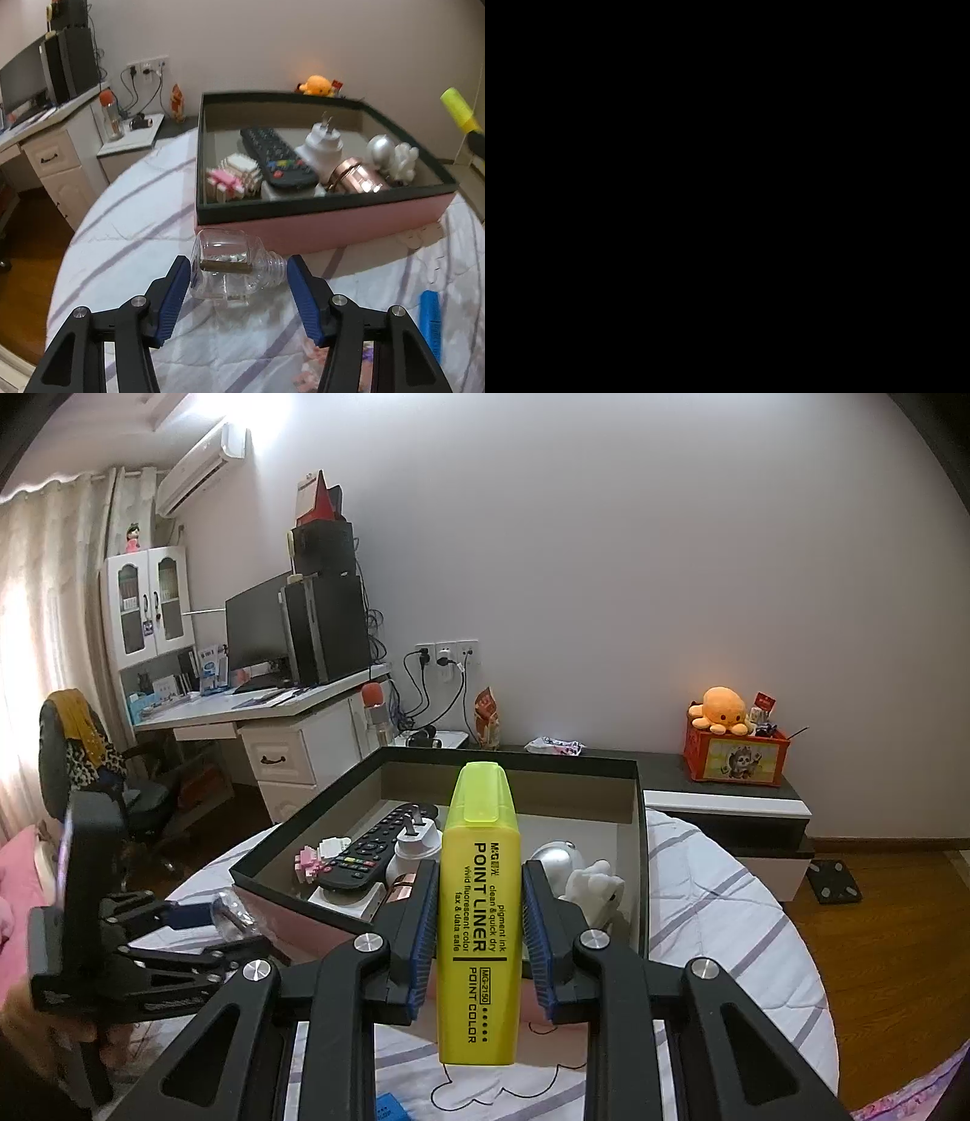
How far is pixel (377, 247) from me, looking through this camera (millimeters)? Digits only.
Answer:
156
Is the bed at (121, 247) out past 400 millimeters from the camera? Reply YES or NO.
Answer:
NO
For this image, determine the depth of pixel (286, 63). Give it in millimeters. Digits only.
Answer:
1046
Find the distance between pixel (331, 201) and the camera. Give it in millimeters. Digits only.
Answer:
121
